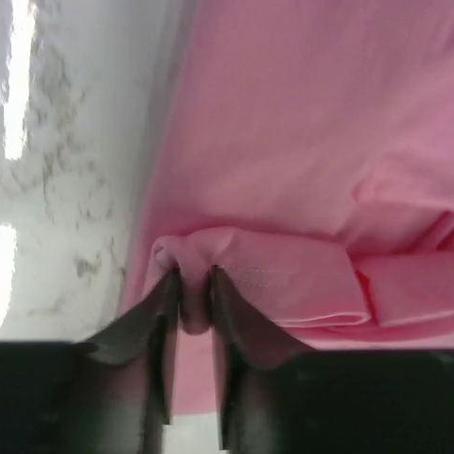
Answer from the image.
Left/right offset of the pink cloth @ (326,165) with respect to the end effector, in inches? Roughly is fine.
right: 2 in
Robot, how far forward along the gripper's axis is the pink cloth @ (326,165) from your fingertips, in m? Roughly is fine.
0.03 m
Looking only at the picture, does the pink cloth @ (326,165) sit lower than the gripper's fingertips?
no
